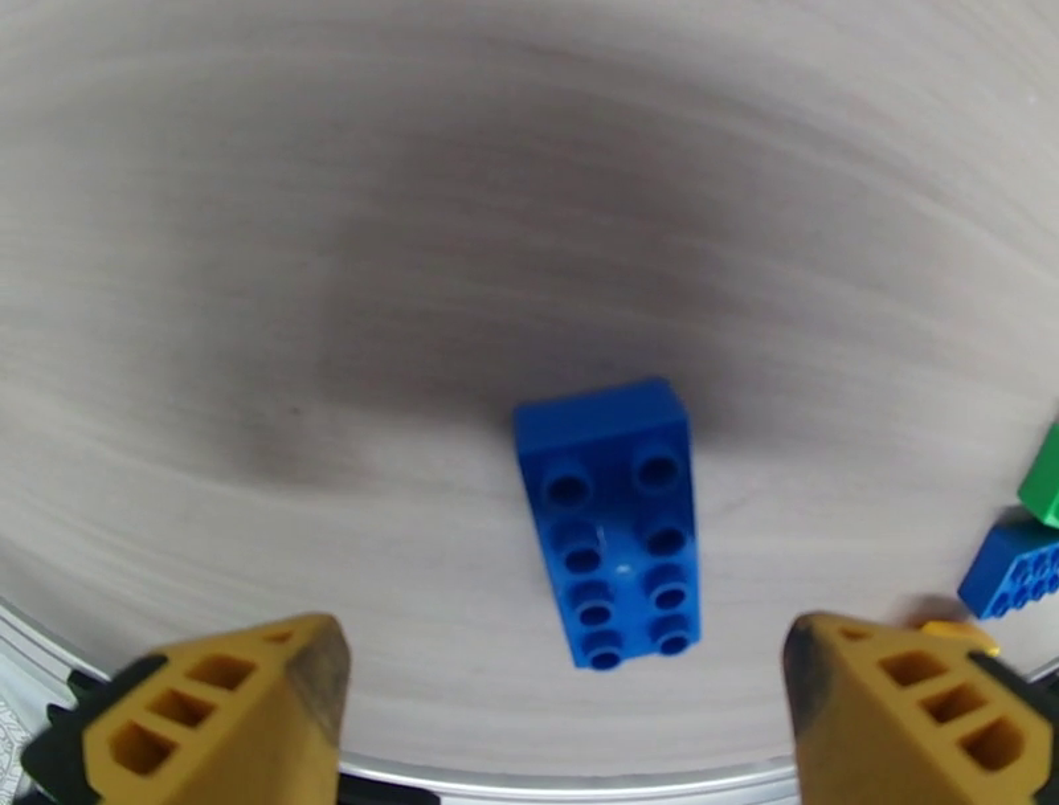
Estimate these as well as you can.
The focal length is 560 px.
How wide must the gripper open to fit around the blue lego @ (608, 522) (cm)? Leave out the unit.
3.0

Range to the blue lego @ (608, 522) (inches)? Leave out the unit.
4.1

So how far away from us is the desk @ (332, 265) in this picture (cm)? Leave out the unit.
10.0

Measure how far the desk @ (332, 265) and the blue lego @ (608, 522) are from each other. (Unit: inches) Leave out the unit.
2.9

